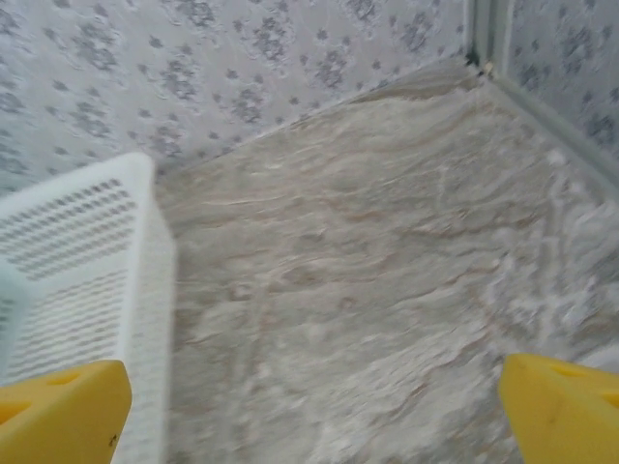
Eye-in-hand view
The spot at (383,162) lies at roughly 40.0 cm from the camera.
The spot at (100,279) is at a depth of 40.9 cm.
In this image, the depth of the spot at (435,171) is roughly 37.2 cm.
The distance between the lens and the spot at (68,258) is 39.4 cm.
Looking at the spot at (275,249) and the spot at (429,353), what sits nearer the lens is the spot at (429,353).
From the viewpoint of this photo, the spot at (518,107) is 39.1 cm away.
